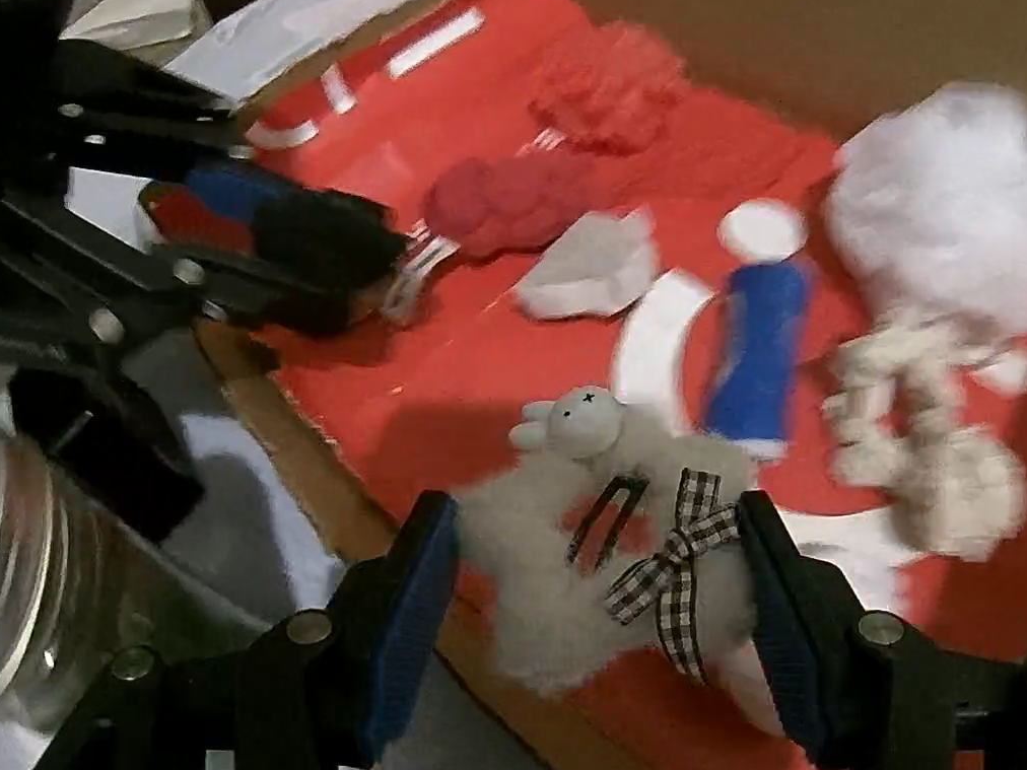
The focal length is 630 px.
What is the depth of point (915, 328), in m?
0.174
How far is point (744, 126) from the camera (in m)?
0.289
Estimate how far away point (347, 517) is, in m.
0.158
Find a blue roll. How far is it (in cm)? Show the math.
Location: (766, 296)
Opposite edges: (724, 353), (796, 363)
Size in pixels = √((796 − 724)² + (363 − 353)²) = 73 px
Physical size ≈ 2.3 cm
Depth = focal length × physical size / size in pixels = 630 × 2.3 / 73 = 19.8 cm
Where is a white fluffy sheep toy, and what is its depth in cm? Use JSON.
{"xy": [682, 598], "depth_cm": 9.9}
